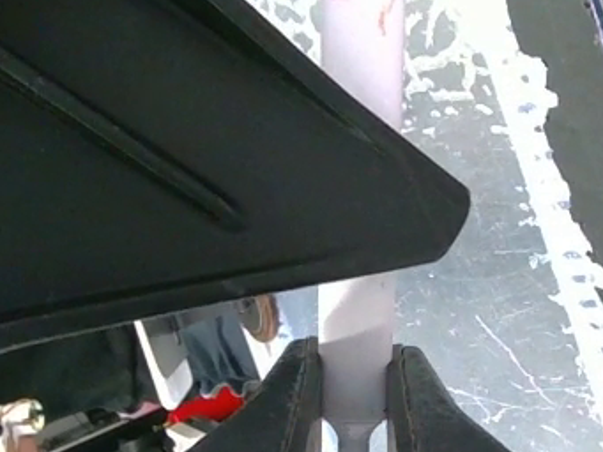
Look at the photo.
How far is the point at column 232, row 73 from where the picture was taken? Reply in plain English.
The depth of the point at column 232, row 73 is 107 mm.
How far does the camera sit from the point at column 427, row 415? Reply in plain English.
The camera depth at the point at column 427, row 415 is 97 mm.
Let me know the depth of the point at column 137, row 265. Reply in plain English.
The z-distance from the camera to the point at column 137, row 265 is 106 mm.
